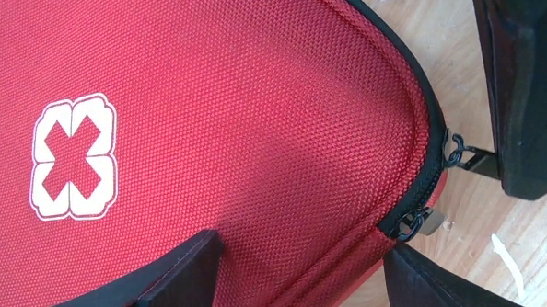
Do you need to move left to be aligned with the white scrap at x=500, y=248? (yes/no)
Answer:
No.
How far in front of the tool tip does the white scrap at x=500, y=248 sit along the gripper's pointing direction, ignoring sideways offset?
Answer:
2.7 cm or so.
